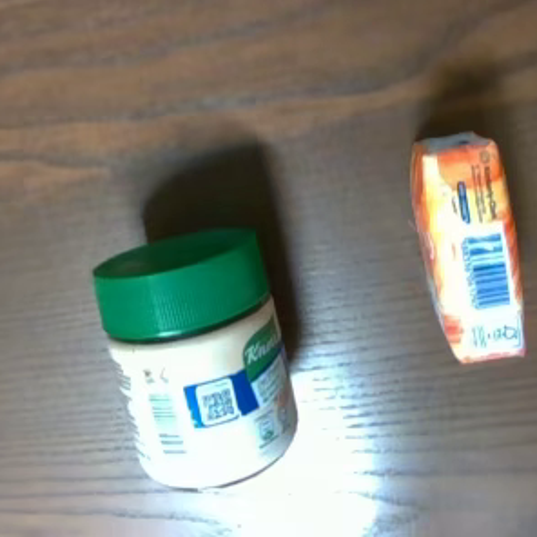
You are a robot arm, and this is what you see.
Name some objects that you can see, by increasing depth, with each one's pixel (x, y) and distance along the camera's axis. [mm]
- small orange box: [459, 189]; 191 mm
- white bottle with green lid: [196, 345]; 202 mm

